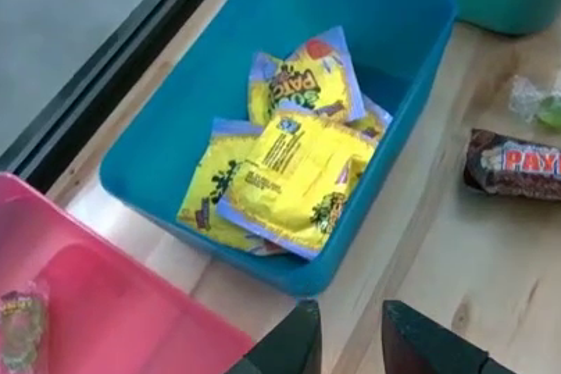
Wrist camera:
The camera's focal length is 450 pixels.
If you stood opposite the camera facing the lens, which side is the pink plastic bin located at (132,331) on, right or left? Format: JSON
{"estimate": "right"}
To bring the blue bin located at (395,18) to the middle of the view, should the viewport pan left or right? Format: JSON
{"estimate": "right"}
